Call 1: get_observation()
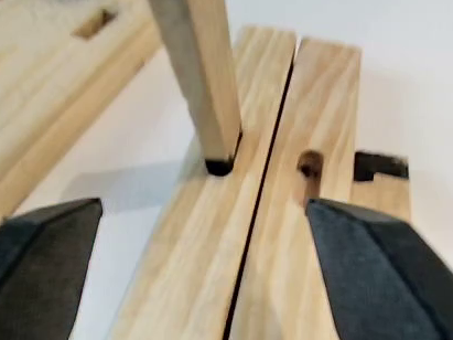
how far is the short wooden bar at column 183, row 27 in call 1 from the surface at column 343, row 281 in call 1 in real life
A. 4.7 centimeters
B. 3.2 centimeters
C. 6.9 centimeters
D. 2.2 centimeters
C
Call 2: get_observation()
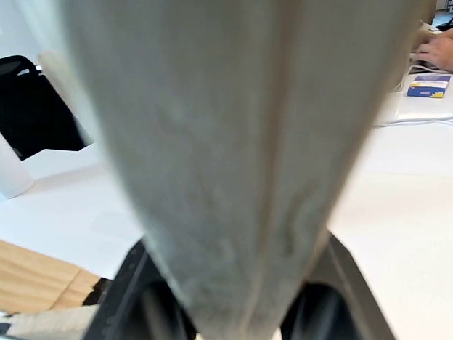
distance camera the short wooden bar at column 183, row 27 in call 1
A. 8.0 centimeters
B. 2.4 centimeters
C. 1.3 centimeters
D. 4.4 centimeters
A
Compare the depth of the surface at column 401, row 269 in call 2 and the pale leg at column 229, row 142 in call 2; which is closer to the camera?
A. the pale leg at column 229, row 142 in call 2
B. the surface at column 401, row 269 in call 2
A
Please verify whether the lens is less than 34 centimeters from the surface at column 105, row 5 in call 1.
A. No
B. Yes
B
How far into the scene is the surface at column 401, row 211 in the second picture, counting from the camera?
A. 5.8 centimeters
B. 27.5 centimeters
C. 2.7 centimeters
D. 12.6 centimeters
B
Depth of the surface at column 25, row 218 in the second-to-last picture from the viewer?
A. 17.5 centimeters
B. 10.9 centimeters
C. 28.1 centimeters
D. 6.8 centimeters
D
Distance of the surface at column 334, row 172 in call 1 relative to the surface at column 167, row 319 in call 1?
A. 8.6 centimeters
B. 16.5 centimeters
A
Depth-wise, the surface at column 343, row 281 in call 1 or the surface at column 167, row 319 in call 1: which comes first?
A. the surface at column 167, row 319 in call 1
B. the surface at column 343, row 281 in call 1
B
